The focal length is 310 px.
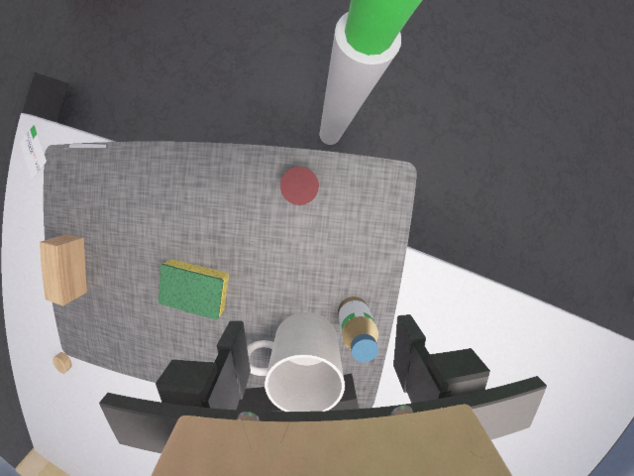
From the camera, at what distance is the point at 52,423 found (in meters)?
0.496

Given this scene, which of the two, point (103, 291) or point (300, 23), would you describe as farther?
point (300, 23)

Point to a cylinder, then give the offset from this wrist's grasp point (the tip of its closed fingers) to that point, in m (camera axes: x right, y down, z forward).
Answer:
(299, 185), offset (-0.023, -0.103, 0.268)

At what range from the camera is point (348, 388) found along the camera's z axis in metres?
0.417

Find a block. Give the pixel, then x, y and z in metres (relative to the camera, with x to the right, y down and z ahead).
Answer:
[63,268], at (-0.384, 0.046, 0.359)

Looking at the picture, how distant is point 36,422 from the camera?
0.500 m

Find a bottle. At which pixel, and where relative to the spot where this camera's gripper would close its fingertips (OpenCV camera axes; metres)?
(359, 328), offset (0.047, 0.064, 0.235)

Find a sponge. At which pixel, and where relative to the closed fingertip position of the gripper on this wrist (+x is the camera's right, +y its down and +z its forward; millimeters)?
(192,289), offset (-168, 29, 281)

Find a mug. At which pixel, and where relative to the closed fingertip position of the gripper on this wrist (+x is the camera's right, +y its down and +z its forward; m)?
[302,374], offset (-0.022, 0.158, 0.313)

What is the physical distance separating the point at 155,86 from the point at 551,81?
2.064 m

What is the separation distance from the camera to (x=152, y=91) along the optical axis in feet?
3.989

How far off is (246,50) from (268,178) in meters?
1.134

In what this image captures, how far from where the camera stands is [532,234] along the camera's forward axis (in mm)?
1368

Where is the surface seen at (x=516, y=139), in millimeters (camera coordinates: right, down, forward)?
(999, -493, 1277)

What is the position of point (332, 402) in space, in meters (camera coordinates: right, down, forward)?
(0.019, 0.198, 0.338)

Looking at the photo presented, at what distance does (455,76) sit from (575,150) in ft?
2.812

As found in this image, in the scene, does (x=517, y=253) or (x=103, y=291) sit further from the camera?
(x=517, y=253)

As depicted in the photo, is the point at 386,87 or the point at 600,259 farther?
the point at 600,259

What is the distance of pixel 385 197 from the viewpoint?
405 mm

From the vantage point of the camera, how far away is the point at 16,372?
467mm

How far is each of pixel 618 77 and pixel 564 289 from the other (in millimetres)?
1527

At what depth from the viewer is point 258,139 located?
50.12 inches
